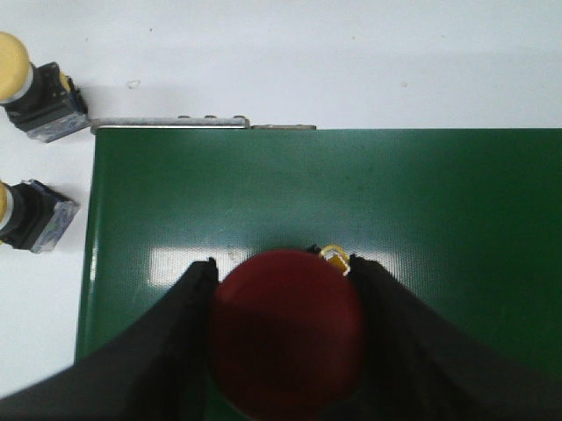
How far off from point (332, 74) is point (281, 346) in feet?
0.736

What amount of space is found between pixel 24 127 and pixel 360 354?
0.792 ft

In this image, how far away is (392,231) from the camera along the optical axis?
0.203 m

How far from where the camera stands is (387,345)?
9.3 cm

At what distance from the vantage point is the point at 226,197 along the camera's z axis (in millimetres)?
208

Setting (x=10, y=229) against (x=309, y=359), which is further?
(x=10, y=229)

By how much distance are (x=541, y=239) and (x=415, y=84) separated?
0.130m

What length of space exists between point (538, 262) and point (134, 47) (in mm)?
272

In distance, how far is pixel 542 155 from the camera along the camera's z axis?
20.6 centimetres

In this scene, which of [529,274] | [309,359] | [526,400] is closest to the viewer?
[526,400]

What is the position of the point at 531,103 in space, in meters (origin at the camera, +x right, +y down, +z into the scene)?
(0.162, -0.057, 0.281)

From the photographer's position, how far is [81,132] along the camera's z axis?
11.24 inches

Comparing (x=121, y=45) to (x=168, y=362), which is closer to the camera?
(x=168, y=362)

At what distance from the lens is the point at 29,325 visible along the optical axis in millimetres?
263

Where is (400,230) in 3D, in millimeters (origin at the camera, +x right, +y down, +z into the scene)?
(56, 18, 203)

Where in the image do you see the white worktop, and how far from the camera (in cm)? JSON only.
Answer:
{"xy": [351, 61], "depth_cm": 29.0}

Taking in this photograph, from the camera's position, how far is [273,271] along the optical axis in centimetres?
10.6

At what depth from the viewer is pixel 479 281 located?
19.8 centimetres
